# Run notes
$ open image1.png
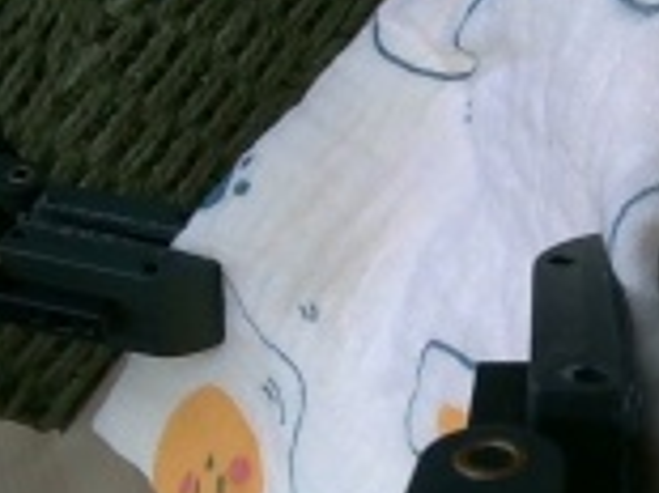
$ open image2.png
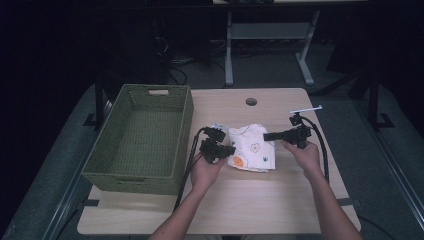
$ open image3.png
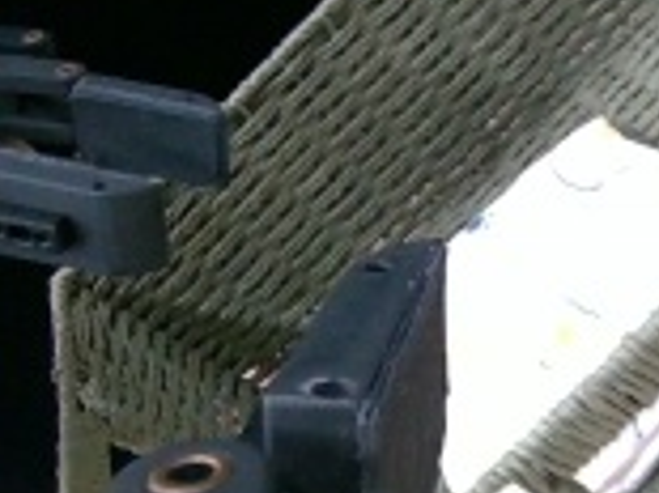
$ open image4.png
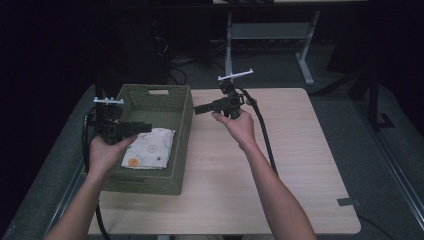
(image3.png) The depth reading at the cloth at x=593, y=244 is 34.6 centimeters.
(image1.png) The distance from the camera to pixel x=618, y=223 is 9.4 centimeters.
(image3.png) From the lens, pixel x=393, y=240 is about 46.5 centimeters away.
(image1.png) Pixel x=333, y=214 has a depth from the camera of 17.8 centimeters.
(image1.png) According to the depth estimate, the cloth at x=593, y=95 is 11.6 centimeters from the camera.
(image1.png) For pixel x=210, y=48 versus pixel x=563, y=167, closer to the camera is pixel x=563, y=167.
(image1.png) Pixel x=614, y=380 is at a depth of 7.3 centimeters.
